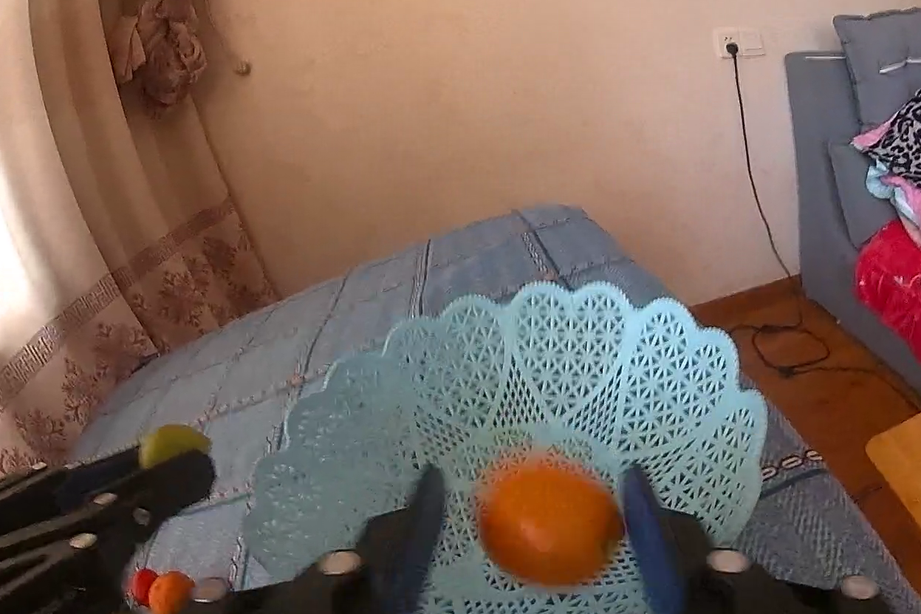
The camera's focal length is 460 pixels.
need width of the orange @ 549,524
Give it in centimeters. Just about 3.5 cm.
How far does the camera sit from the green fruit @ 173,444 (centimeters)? 12.6 cm, roughly.
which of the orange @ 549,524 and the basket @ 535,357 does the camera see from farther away The basket is further away.
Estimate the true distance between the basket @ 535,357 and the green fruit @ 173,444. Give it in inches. Around 7.5 in.
